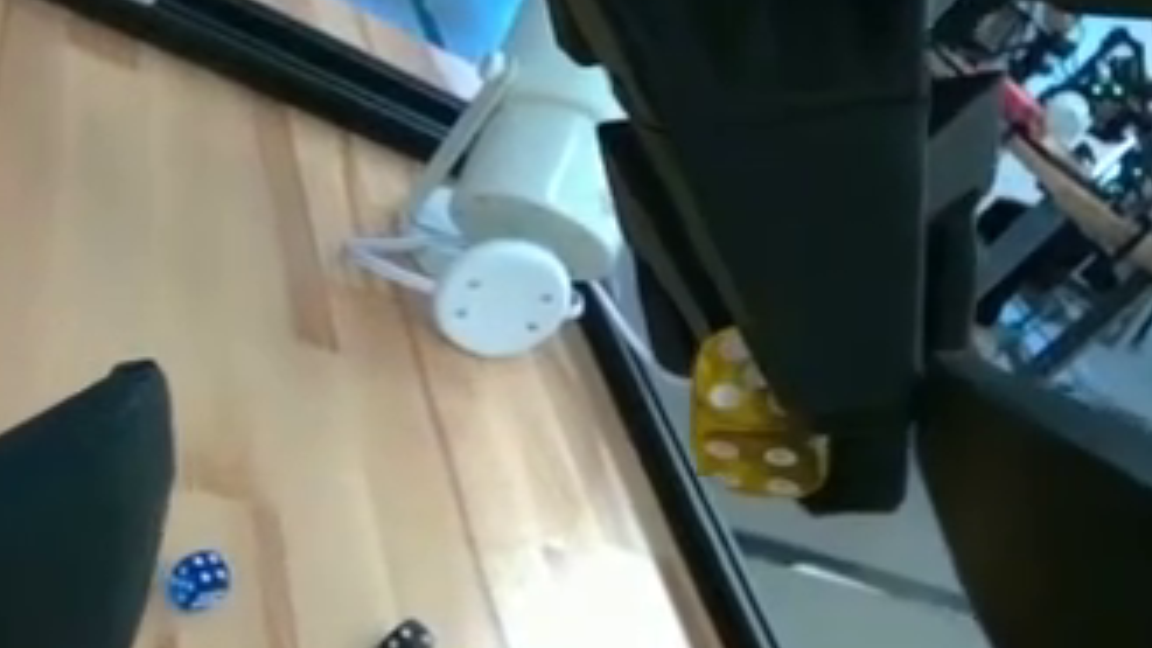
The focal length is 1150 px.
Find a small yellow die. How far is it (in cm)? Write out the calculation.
Position in the image: (758, 450)
Opposite edges: (693, 370), (794, 496)
Apparent size = sqrt((794 - 693)^2 + (496 - 370)^2) = 161 px
Actual size ≈ 1.7 cm
Depth = focal length * actual size / apparent size = 1150 * 1.7 / 161 = 12.1 cm
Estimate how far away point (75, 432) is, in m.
0.088
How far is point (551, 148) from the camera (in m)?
0.560
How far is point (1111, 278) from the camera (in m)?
3.437
